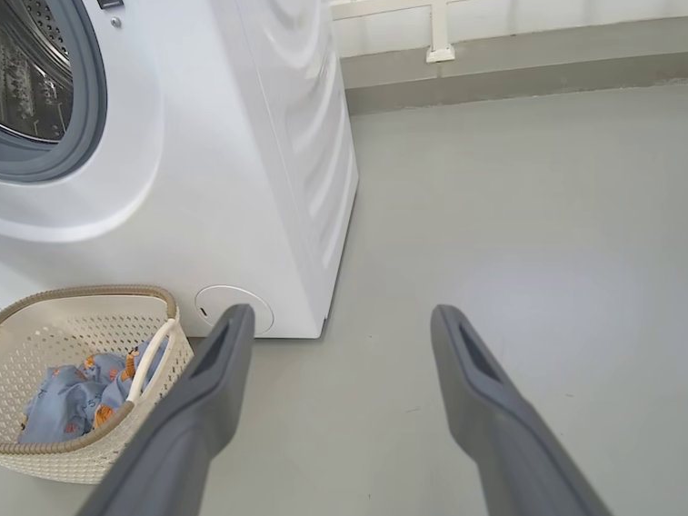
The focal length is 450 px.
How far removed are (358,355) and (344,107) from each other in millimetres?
420

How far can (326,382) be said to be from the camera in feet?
1.893

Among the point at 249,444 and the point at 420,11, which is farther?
the point at 420,11

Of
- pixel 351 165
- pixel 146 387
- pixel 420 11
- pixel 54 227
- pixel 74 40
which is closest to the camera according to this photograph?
pixel 74 40

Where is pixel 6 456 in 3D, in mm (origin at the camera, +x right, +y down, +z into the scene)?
(-336, 199, 435)

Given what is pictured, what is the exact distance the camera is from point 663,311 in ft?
1.869

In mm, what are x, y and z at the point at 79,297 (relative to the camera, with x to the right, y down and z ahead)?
(-357, 54, 597)

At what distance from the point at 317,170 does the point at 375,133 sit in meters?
0.521

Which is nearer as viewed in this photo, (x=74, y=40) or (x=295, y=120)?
(x=74, y=40)

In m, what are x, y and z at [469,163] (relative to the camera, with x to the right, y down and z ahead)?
(0.252, -0.189, 0.908)

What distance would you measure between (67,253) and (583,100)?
1.062 meters

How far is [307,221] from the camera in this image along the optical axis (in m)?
0.561

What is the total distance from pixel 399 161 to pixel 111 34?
666mm

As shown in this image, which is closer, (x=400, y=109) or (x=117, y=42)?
(x=117, y=42)

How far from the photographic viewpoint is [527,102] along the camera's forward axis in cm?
105.9

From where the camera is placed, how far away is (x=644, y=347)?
53.7 cm

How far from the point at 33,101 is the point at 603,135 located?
0.990 m

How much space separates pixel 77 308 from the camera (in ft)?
1.996

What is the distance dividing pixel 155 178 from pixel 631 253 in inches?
25.10

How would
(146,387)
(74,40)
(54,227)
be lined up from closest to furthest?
(74,40) < (146,387) < (54,227)

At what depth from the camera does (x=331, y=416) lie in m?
0.540

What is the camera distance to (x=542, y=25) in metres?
1.194

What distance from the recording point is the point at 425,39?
46.59 inches
